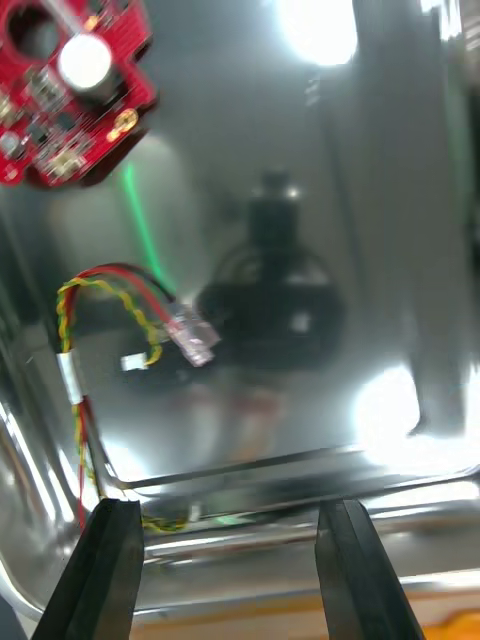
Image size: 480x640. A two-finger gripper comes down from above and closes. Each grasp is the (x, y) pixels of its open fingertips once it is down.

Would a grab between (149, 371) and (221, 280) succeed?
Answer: Yes

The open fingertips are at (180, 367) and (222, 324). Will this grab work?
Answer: Yes

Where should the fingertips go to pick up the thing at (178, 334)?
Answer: [[159, 349], [207, 302]]

